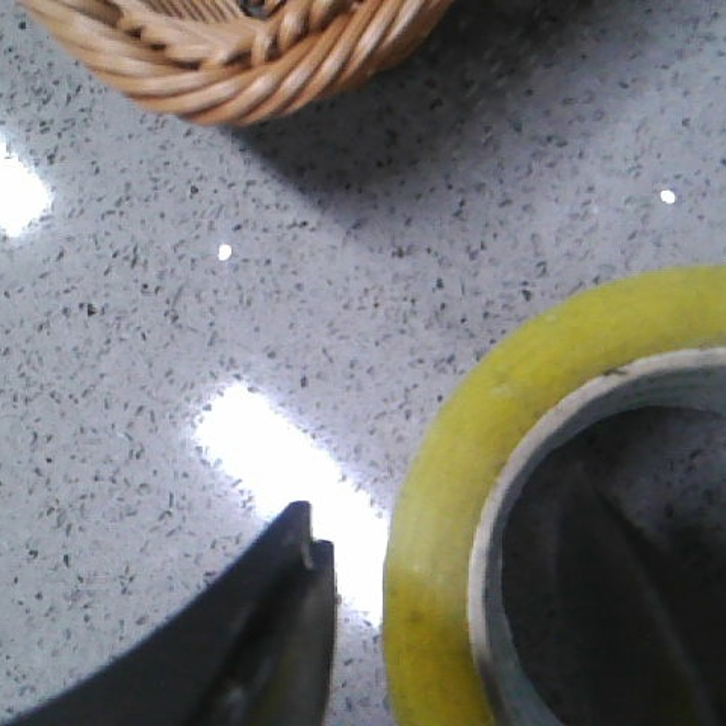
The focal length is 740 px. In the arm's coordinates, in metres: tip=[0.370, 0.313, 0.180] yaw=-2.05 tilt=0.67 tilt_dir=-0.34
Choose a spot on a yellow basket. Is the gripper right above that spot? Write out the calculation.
Yellow basket: at (209, 61)
Spot straight below the gripper: (449, 551)
Gap right in the image: about -0.039 m
Gap up in the image: about 0.083 m
Image right, in the arm's axes = (cos(yaw), sin(yaw)) = (cos(-2.05), sin(-2.05)) = (-0.461, -0.887)
Image up, in the arm's axes = (-sin(yaw), cos(yaw)) = (0.887, -0.461)
Move = gap right * image right + gap up * image up = -0.039 * (-0.461, -0.887) + 0.083 * (0.887, -0.461) = (0.092, -0.004) m
Target = tip + move = (0.370, 0.313) + (0.092, -0.004) = (0.462, 0.309) m
Length of the move = sqrt(0.092^2 + (-0.004)^2) = 0.092 m
Lined up (within 0.02 m)? 0.092 >= 0.02, so no
